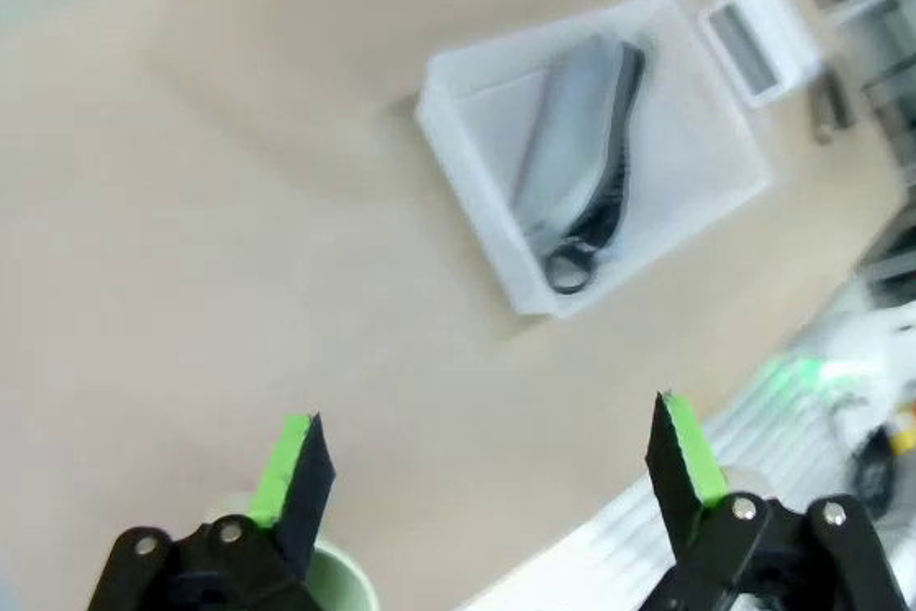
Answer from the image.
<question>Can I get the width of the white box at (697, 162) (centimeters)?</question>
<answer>21.1</answer>
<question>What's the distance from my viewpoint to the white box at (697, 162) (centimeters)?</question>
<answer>53.3</answer>
